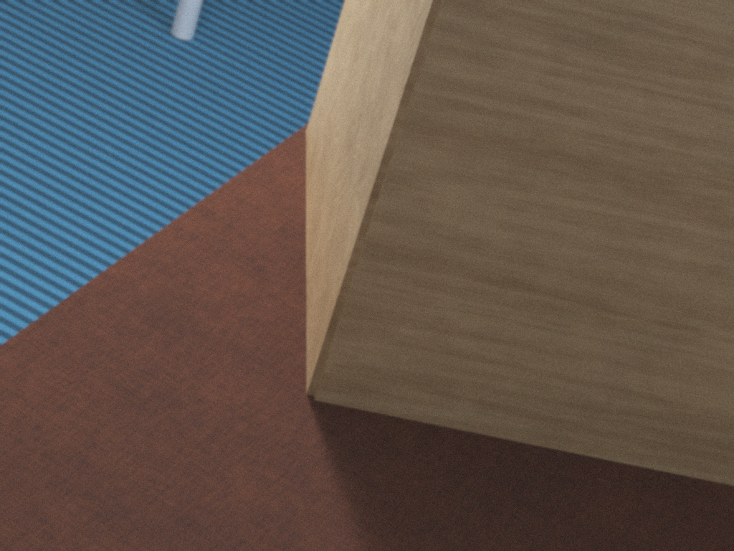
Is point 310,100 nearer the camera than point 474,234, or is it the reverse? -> point 474,234
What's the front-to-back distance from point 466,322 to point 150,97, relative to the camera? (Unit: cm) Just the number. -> 168
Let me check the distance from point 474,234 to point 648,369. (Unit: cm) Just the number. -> 12
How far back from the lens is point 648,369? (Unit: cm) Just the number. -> 121
